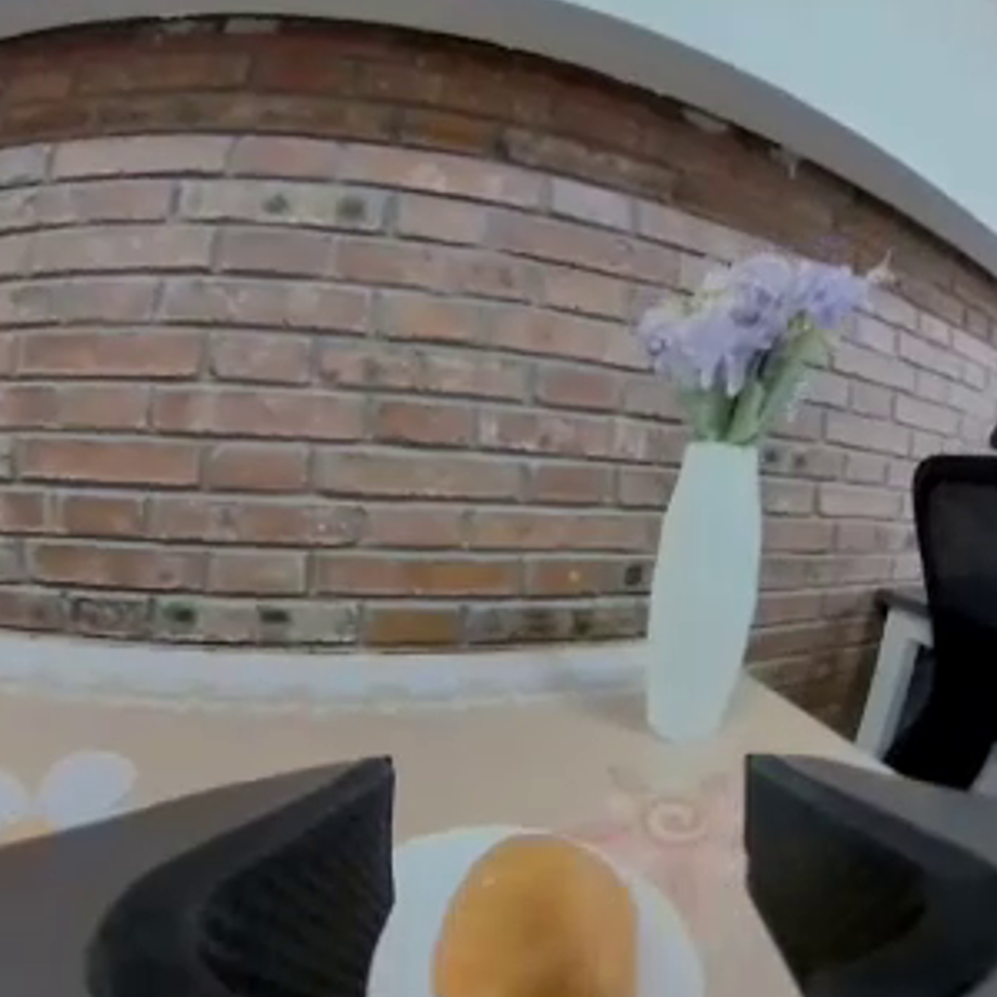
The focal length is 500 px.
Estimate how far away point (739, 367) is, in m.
0.288
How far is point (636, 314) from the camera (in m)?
0.619
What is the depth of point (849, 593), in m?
0.838
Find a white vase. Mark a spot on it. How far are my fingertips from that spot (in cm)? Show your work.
Where the fingertips would meet: at (610, 746), depth ≈ 11.0 cm
White vase: at (702, 589), depth ≈ 32.4 cm
Forward = object depth - fingertip depth = 32.4 - 11.0 = 21.4 cm
Right of the fingertips ≈ 7.6 cm
Down from the fingertips ≈ -0.4 cm
Total distance = √(forward² + right² + down²) = √(21.4² + 7.6² + (-0.4)²) = 22.7 cm
